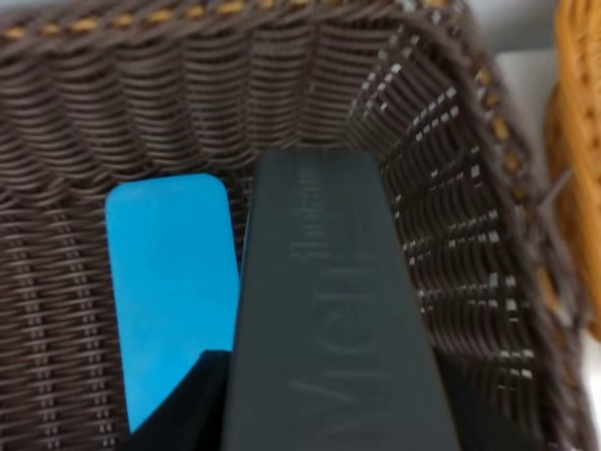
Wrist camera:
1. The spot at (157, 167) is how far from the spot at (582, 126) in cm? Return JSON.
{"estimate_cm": 20.0}
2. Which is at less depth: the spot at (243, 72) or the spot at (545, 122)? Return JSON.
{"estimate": "spot at (243, 72)"}
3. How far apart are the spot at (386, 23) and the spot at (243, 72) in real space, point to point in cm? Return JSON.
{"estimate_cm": 6.1}
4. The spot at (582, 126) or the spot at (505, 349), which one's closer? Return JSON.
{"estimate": "spot at (505, 349)"}
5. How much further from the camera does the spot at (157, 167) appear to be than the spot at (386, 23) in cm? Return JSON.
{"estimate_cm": 5.7}
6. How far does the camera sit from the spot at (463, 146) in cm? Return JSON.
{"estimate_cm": 23.7}
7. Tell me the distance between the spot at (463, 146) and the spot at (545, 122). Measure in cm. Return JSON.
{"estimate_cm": 13.0}
